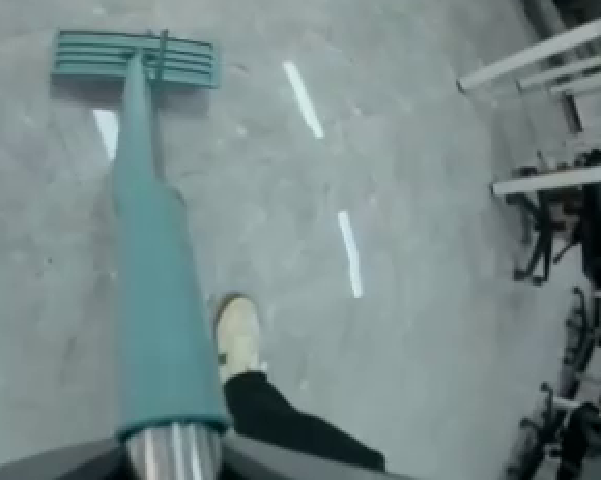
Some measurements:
- pixel (42, 178) z distance from camera: 17 inches.
- pixel (92, 214) vs pixel (253, 34) farther: Pixel (253, 34).
- depth reading for pixel (63, 216): 18 inches.
- larger camera distance pixel (374, 71) or pixel (297, 249): Pixel (374, 71).
